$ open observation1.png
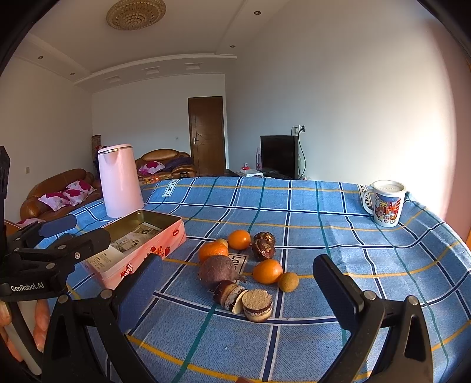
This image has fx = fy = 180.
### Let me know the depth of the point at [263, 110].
about 2375 mm

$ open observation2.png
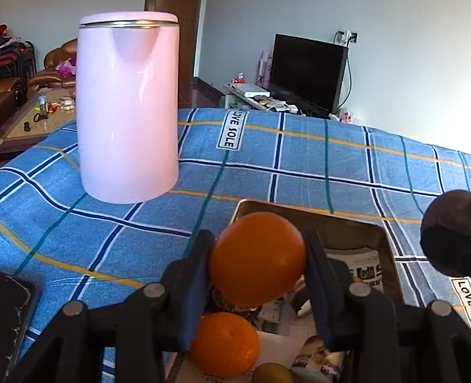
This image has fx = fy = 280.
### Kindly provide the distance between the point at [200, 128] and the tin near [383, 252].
about 331 mm

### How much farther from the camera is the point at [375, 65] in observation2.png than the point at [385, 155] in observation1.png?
532 mm

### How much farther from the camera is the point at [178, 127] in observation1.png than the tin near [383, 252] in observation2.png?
3757 mm

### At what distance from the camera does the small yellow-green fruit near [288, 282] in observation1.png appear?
about 207 mm

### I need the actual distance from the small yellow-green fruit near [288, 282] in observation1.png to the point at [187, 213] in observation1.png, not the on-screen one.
about 338 mm

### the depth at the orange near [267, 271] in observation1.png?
about 224 mm

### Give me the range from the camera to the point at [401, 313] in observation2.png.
about 69 mm

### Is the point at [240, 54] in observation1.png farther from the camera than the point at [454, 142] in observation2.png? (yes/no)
yes

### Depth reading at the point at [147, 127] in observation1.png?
about 3702 mm

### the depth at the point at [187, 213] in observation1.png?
about 472 mm

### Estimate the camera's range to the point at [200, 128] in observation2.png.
about 444 mm

